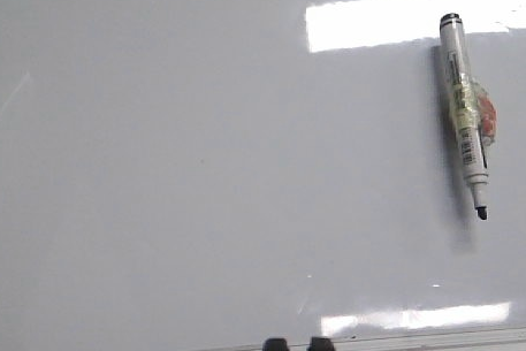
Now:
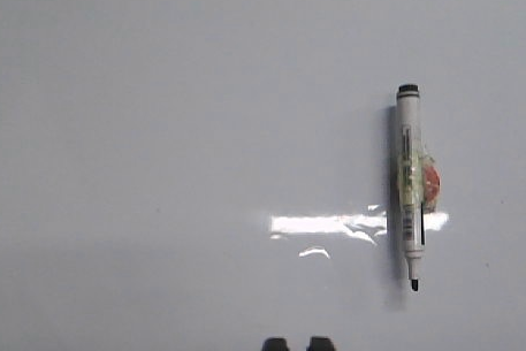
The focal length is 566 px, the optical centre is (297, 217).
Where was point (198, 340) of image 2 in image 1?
[246, 291]
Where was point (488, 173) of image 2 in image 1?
out of view
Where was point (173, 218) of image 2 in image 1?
[215, 167]
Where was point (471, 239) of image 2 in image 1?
out of view
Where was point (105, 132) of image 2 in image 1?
[147, 90]
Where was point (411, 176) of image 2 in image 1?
[464, 98]
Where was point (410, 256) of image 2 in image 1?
[473, 181]
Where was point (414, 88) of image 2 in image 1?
[456, 16]
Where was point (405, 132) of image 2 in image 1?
[452, 58]
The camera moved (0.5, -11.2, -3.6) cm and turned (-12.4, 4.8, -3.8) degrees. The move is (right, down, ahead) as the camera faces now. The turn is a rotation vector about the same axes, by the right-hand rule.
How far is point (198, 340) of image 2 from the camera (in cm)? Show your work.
In image 1: (246, 291)
Lens distortion: small
With the camera's turn undone = (246, 291) rotated by (12.4, -4.8, 3.8) degrees = (197, 163)
Disparity in y = 163 − 340 = -177 px
Pixels from centre = 163 − 217 = -54 px
Depth = (focal length × move down − pixels from centre × move ahead) ÷ disparity = (566 × (-11.2) − (-54) × (-3.6)) ÷ (-177) = (-6339.2 − 194.4) ÷ (-177) = -6533.6 ÷ (-177) = 36.9 cm
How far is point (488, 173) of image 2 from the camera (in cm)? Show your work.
In image 1: out of view, so can't triangulate
Depth by eye ≈ 39.7 cm
